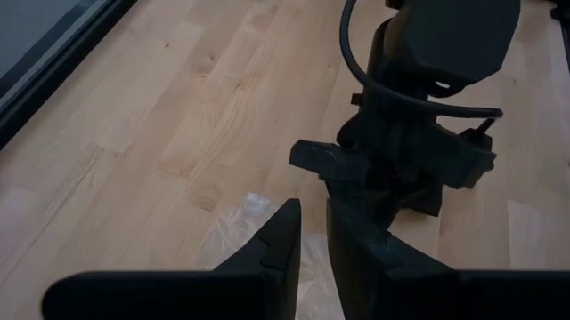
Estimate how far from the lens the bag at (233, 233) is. 12.5 in
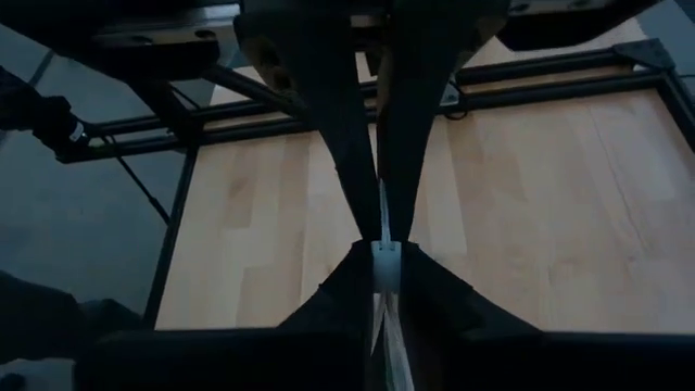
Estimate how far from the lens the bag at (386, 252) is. 3.9 in
